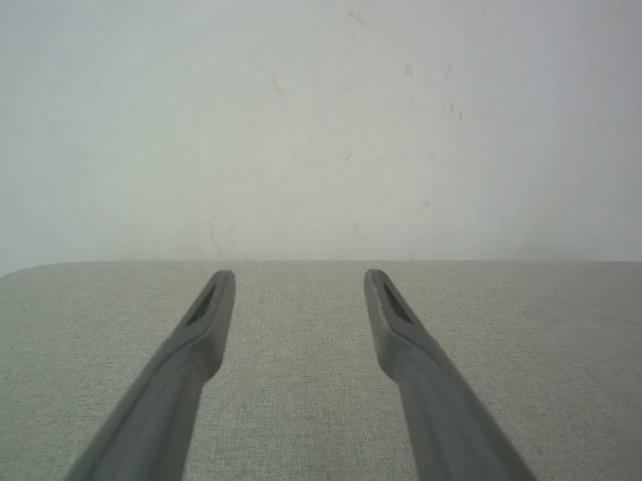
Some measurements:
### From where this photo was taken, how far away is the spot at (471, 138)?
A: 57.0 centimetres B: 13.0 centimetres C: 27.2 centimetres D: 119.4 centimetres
A

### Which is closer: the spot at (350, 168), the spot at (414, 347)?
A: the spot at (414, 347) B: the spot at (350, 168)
A

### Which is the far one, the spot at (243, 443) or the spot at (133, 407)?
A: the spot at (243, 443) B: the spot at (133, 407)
A

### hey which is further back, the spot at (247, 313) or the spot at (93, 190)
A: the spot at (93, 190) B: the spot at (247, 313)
A

